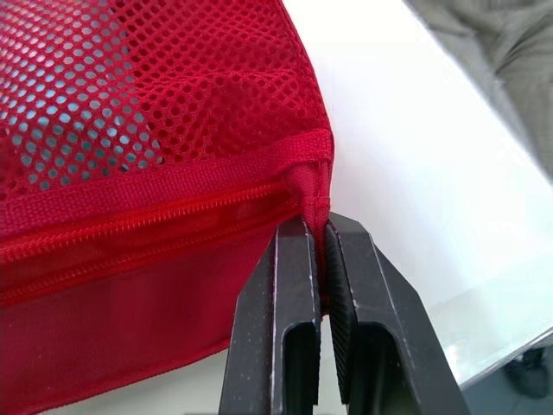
Is the point at column 384, row 303 located more distant from the camera compared to the point at column 249, row 189? Reply YES or NO.
NO.
The point at column 250, row 74 — depth (cm)? Just the number.
11.8
How much further away from here is the point at column 32, row 131 than the point at column 339, row 262 (cm)? Just the number.
3.7
Depth estimate for the point at column 227, row 99, please. Report lengths in cm. Just the number.
11.5
need distance the point at column 339, row 262 to the point at column 250, row 74
Report lengths in cm. Just the number.
7.7
